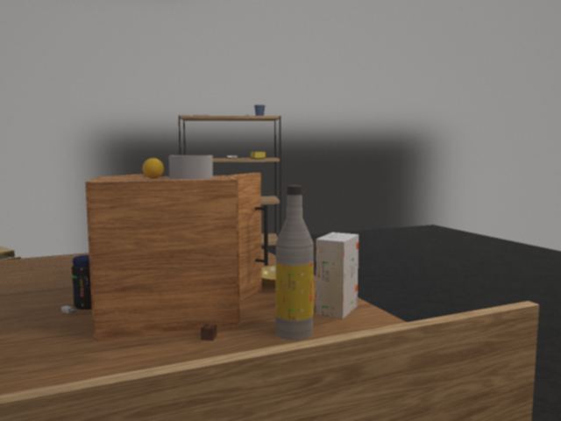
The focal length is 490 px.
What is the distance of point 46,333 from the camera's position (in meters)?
1.003

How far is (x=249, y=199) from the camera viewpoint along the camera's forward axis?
1.216 metres

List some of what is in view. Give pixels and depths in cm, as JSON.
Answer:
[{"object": "ball", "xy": [152, 168], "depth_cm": 100.3}, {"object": "bottle", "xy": [294, 273], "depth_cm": 95.0}, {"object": "block", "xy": [209, 332], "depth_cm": 96.2}, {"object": "box", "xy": [337, 274], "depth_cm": 107.9}]

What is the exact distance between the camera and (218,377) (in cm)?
56.7

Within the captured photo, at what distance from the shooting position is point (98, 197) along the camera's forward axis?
934 millimetres

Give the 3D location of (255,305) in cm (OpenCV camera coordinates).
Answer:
(-6.0, 22.8, 117.8)

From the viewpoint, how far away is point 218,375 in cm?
56.7

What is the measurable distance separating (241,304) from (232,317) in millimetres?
162

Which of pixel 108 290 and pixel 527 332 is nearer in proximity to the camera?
pixel 527 332

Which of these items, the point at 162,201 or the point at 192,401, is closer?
the point at 192,401

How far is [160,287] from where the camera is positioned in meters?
0.982

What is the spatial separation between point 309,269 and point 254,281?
33.2 cm

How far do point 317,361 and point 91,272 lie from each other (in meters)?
0.535

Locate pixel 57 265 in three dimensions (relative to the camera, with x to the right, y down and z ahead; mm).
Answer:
(-721, 177, 1588)

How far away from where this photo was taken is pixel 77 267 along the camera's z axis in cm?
113.5

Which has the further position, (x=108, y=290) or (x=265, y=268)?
(x=265, y=268)

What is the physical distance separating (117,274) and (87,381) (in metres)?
0.454

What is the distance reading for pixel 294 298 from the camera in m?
0.956
